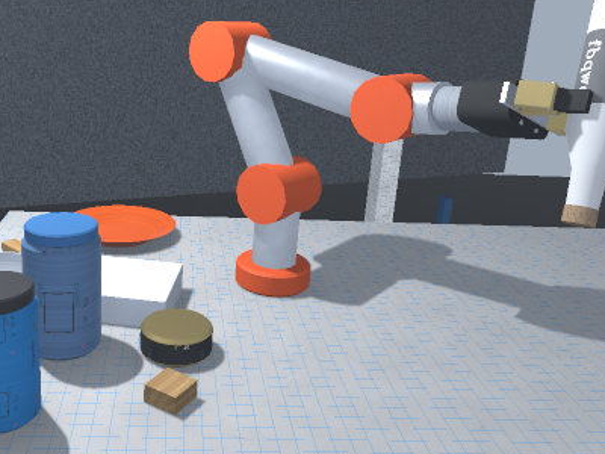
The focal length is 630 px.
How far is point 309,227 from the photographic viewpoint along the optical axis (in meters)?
1.224

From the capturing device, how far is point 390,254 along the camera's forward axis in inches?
44.39

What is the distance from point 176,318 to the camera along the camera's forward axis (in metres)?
0.747

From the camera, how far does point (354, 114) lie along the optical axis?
0.837m

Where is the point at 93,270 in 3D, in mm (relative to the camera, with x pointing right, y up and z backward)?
(-232, -49, -681)

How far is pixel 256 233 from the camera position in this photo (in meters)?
0.923

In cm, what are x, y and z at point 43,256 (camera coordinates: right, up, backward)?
(-27.6, -3.2, -64.5)

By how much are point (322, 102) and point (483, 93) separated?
21.9 centimetres

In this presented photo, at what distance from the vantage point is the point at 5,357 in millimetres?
540

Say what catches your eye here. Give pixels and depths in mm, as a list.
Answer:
- can (176, 338): 703 mm
- block (170, 391): 632 mm
- jar (65, 282): 659 mm

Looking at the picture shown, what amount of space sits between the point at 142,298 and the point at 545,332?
0.532 m

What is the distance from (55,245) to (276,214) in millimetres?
322

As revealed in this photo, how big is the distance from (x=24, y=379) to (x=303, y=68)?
0.523 metres

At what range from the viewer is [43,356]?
68.4 cm

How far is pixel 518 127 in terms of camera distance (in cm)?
71.9
